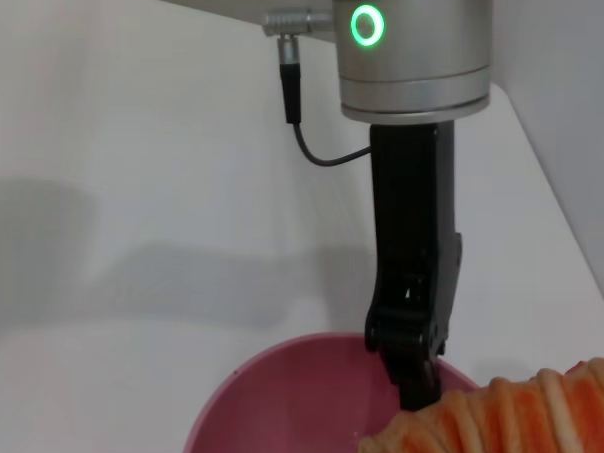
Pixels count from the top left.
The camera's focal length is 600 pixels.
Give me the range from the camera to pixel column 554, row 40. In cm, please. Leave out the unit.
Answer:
65.0
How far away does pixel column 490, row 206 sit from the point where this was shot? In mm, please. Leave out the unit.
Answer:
581
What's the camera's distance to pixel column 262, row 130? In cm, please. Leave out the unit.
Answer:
53.6
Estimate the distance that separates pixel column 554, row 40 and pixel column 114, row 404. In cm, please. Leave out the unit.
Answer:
56.8
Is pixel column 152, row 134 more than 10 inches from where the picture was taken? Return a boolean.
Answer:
True
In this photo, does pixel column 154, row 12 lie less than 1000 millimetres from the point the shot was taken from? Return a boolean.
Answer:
True
